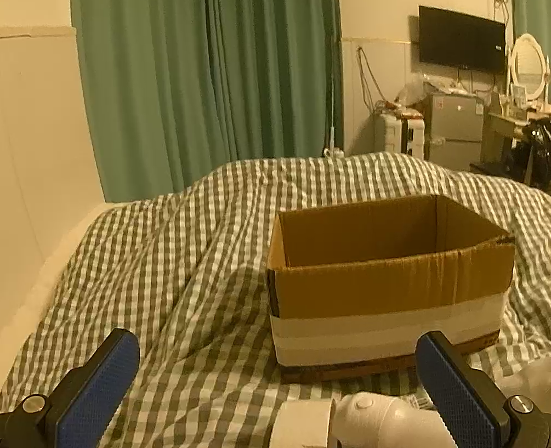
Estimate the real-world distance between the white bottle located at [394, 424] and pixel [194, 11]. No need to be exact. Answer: 2407mm
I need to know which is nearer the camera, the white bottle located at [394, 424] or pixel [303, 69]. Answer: the white bottle located at [394, 424]
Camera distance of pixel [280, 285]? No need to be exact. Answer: 249mm
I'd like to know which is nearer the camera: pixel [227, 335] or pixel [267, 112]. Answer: pixel [227, 335]
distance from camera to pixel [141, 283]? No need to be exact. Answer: 467mm
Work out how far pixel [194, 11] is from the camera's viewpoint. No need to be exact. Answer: 1907mm
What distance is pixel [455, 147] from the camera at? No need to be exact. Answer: 1970mm
